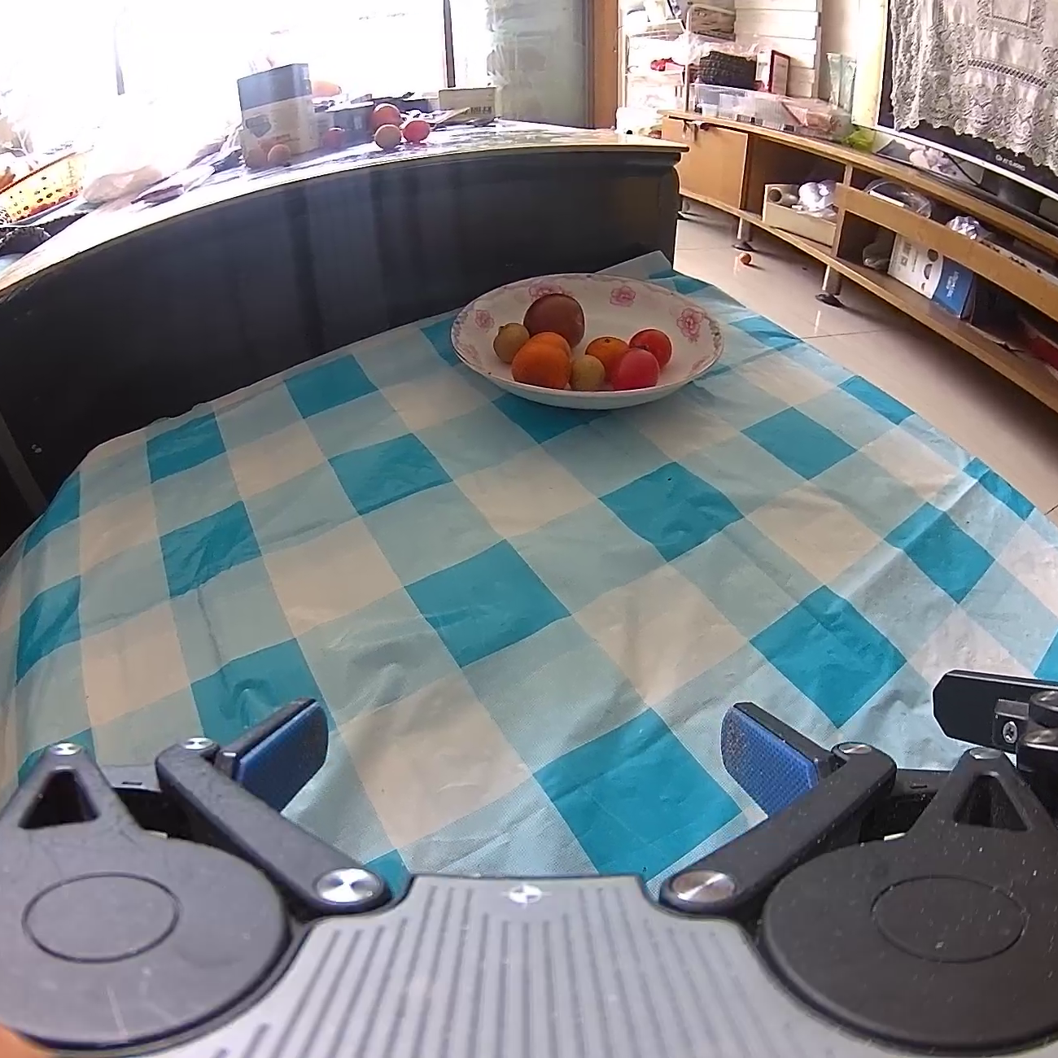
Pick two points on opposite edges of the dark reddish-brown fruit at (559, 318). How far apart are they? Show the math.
Physical span ≈ 4.1 cm
Edge pixels: (527, 308), (585, 326)
Span in pixels = √((585 − 527)² + (326 − 308)²) = 61 px
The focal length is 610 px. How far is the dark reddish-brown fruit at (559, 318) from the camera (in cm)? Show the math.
Distance = focal length × physical span ÷ span in pixels = 610 × 4.1 ÷ 61 = 41.0 cm
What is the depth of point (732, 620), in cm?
25.8
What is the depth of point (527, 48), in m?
2.03
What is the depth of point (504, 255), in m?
0.45
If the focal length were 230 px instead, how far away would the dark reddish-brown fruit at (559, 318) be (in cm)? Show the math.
Distance = focal length × physical span ÷ span in pixels = 230 × 4.1 ÷ 61 = 15.5 cm
